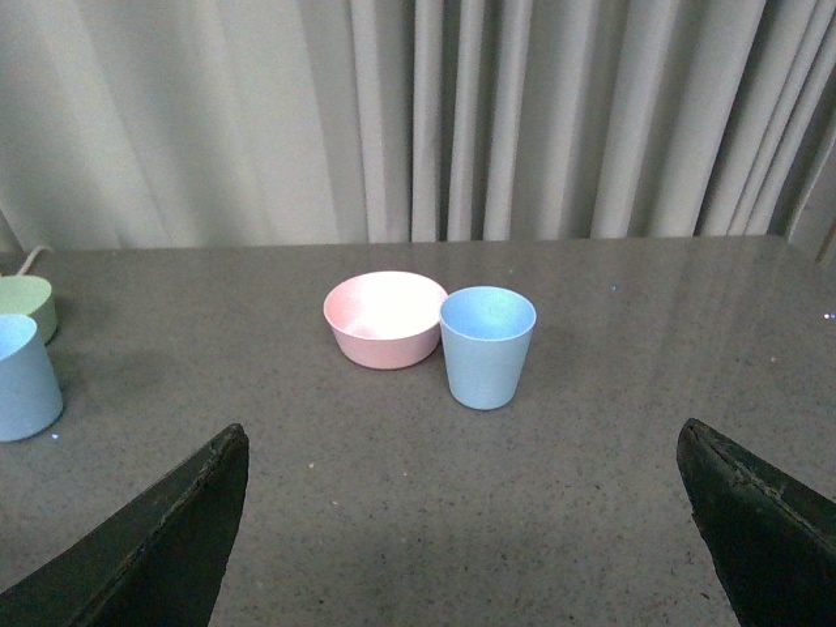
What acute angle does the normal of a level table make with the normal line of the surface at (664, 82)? about 87 deg
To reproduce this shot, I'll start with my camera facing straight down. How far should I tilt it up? about 58 deg
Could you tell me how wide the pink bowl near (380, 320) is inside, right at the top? about 4 inches
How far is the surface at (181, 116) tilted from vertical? about 5 deg
